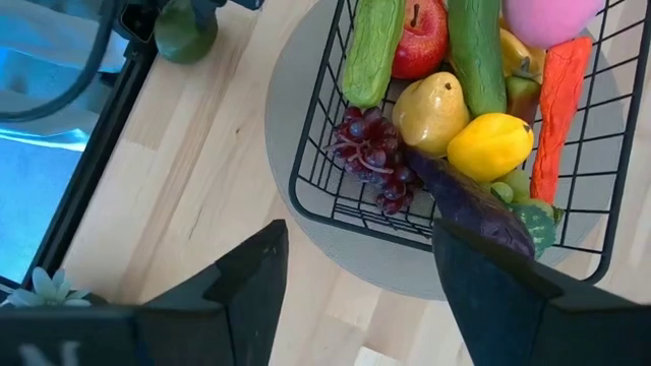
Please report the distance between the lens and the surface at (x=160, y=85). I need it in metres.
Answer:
It's about 0.377 m away.
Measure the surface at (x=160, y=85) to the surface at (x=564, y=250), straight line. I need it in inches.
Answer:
Approximately 18.8 in.
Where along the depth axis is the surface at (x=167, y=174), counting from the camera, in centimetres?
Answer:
Roughly 36.4 cm.
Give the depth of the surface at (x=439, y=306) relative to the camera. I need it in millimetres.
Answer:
Around 334 mm.
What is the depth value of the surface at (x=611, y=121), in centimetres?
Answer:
Somewhere near 34.8 cm.
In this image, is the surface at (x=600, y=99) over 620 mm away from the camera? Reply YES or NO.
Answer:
NO
